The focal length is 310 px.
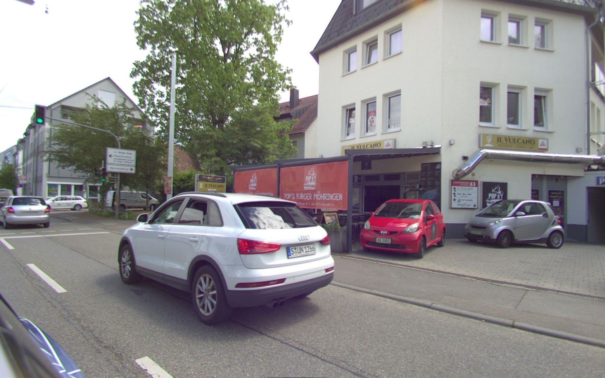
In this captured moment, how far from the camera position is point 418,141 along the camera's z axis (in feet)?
41.1

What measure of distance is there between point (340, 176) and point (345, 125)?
764 cm

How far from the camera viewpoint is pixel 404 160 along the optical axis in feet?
42.5

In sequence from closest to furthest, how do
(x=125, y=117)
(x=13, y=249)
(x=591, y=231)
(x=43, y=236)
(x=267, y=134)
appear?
(x=13, y=249) < (x=43, y=236) < (x=591, y=231) < (x=267, y=134) < (x=125, y=117)

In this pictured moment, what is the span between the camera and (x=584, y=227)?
508 inches

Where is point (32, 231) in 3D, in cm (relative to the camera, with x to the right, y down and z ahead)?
(-1127, 181, 1335)

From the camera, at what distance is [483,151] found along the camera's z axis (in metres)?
11.5

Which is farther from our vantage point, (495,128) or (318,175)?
(495,128)

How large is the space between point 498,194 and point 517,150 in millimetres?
1914

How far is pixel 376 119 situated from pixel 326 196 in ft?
22.1

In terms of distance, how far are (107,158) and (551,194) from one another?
25.3m

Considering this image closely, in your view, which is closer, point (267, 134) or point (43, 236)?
point (43, 236)

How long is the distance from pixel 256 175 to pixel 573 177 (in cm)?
1325

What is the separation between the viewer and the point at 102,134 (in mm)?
20174

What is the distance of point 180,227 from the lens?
15.3 meters

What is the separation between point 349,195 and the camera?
337 inches

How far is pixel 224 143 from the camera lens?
19999 millimetres

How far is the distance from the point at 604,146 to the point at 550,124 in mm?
5440

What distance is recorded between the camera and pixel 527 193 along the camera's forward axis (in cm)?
1235

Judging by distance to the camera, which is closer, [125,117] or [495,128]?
[495,128]

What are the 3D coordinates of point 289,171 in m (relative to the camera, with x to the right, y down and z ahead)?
(-0.30, -0.55, 10.90)

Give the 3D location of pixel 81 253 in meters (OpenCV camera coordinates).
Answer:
(-5.76, 1.69, 8.38)

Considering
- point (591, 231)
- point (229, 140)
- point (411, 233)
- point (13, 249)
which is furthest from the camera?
point (229, 140)
